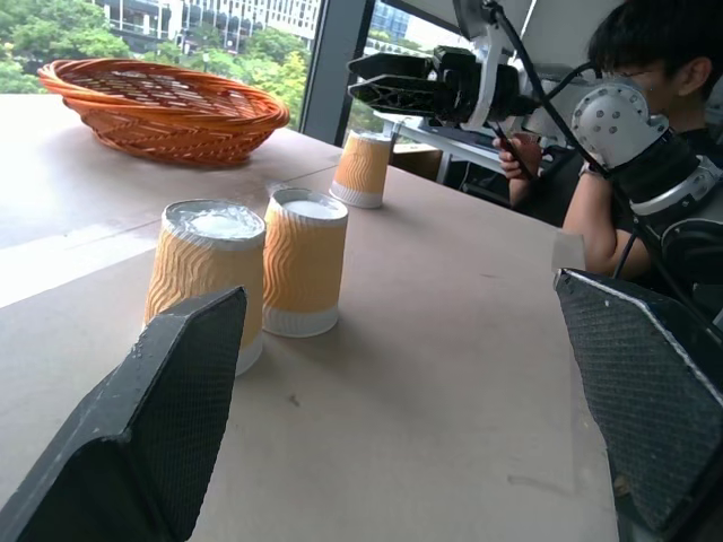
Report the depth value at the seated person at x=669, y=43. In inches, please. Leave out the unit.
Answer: 30.0
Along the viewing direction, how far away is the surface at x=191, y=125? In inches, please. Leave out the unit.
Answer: 18.3
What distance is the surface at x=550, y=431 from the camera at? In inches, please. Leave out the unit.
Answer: 11.1
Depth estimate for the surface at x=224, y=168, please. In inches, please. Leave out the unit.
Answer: 21.6
